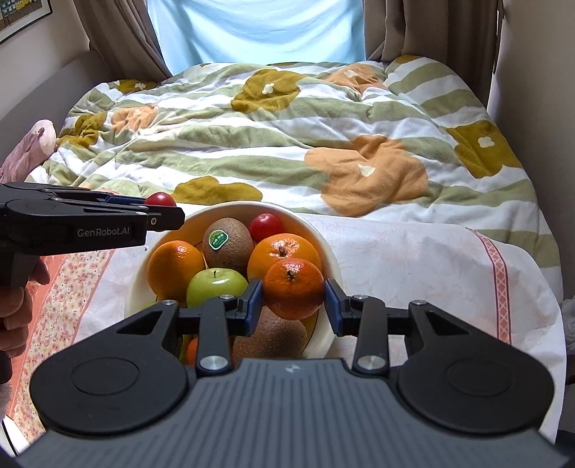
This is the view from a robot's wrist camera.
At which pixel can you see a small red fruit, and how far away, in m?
<265, 223>, 0.248m
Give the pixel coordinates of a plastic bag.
This image doesn't seem to have a plastic bag in it.
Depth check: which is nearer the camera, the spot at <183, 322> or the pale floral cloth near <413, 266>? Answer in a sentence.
I'd say the spot at <183, 322>.
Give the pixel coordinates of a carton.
I can't spot any carton.
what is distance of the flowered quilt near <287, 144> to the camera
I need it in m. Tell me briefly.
Maybe 0.681m.
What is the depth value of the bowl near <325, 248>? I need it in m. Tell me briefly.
Around 0.225m.
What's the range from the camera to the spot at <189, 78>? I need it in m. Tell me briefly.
Approximately 1.086m.
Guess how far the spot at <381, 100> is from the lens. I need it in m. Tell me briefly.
Estimated at 0.677m.
